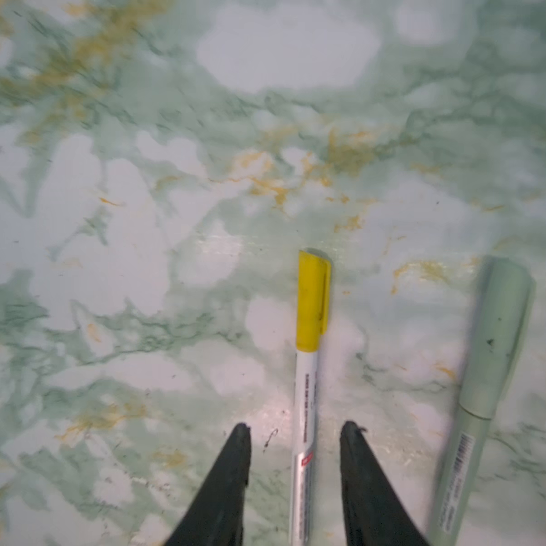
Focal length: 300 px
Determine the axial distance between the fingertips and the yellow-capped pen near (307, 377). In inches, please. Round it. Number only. 2
